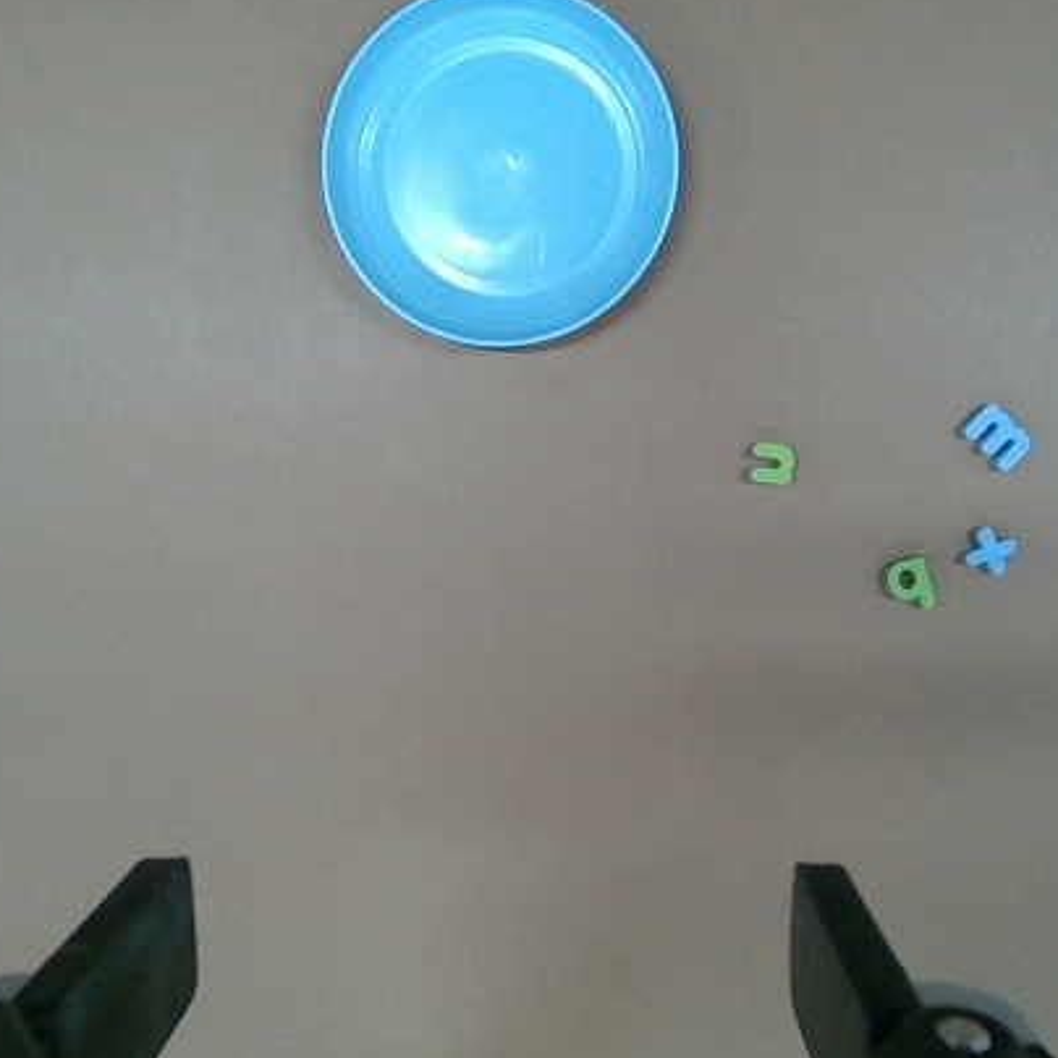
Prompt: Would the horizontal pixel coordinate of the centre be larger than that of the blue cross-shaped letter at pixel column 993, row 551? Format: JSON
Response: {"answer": "no"}

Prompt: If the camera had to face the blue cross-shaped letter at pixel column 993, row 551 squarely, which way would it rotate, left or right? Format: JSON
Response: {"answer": "right"}

